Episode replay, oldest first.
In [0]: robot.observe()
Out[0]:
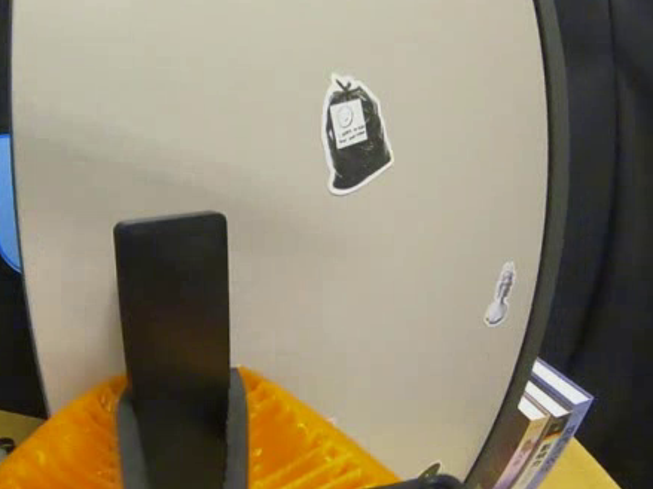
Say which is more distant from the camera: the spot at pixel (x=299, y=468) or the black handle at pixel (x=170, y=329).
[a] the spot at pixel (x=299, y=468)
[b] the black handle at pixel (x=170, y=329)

b

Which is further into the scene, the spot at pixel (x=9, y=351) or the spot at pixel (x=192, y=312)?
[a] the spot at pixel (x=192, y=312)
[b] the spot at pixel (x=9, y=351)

b

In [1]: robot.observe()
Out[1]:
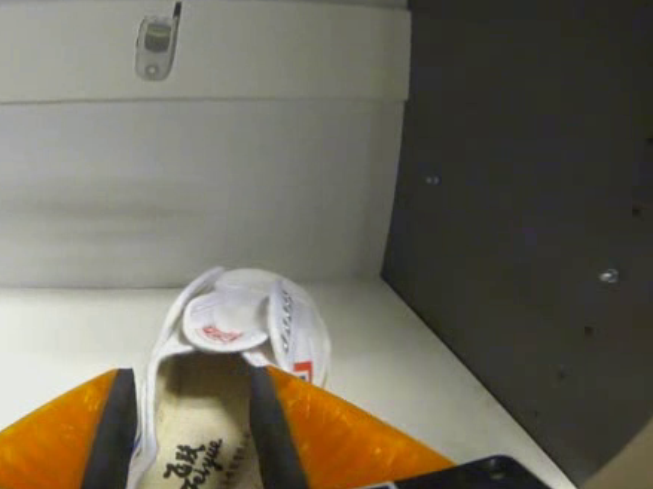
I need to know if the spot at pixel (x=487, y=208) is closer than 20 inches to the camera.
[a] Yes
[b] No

a

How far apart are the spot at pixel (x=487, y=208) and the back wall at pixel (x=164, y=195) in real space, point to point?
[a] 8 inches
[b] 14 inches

a

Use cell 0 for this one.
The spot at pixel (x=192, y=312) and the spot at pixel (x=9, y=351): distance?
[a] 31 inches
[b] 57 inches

a

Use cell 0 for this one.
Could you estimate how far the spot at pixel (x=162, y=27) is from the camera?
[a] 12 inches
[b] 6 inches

b

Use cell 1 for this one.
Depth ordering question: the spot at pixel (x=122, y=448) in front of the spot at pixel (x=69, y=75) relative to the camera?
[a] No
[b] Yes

b

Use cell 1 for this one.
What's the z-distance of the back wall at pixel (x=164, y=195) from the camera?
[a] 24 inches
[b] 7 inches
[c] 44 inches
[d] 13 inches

d

